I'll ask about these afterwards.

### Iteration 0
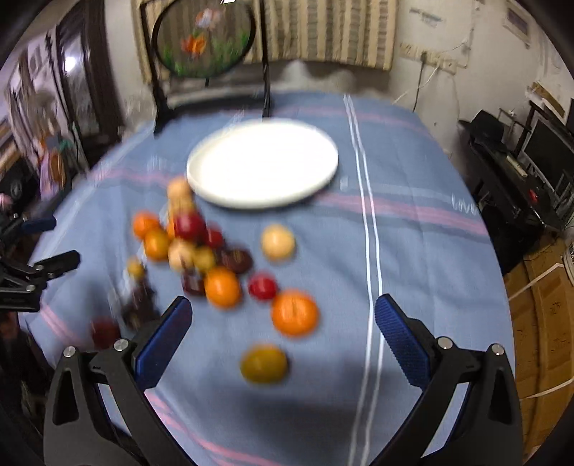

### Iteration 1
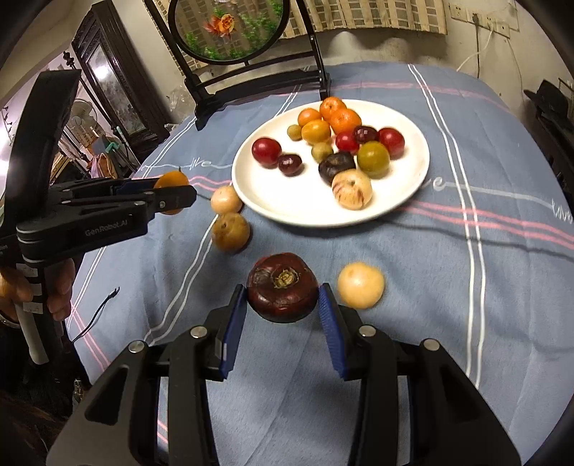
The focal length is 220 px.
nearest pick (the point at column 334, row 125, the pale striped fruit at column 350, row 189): The pale striped fruit at column 350, row 189.
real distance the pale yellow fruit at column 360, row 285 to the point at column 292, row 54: 19.2 inches.
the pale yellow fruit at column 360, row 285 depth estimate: 6.2 inches.
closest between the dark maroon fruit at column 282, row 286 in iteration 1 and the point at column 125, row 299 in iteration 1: The dark maroon fruit at column 282, row 286 in iteration 1.
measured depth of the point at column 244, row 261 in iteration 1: 9.3 inches.
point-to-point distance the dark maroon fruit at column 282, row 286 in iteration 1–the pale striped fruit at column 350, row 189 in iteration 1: 5.1 inches.
